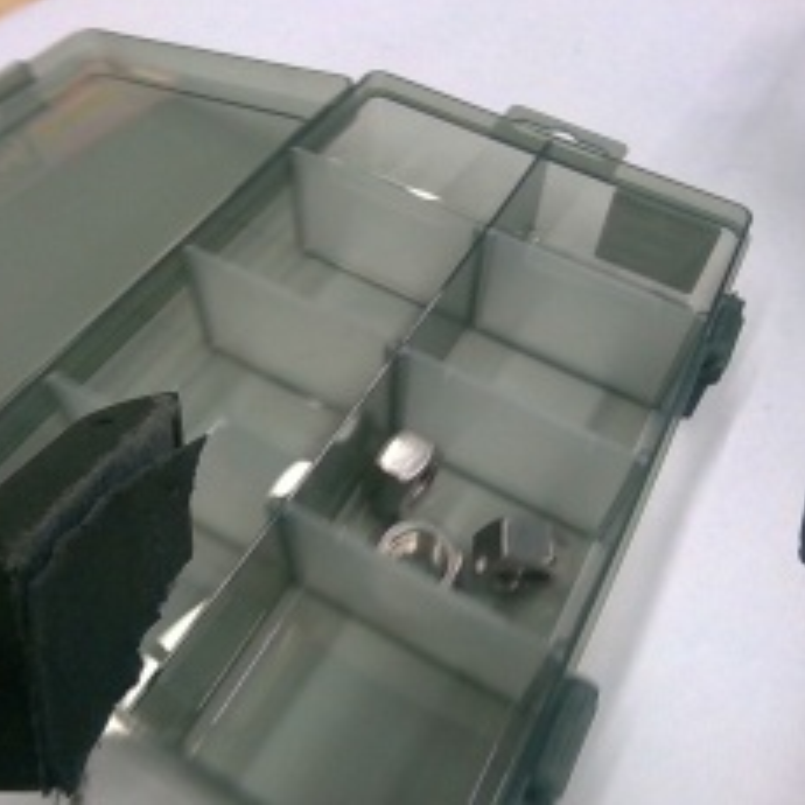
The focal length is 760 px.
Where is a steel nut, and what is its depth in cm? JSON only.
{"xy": [516, 537], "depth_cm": 17.8}
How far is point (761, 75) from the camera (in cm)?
34.1
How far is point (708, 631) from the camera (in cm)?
19.1
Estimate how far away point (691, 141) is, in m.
0.31
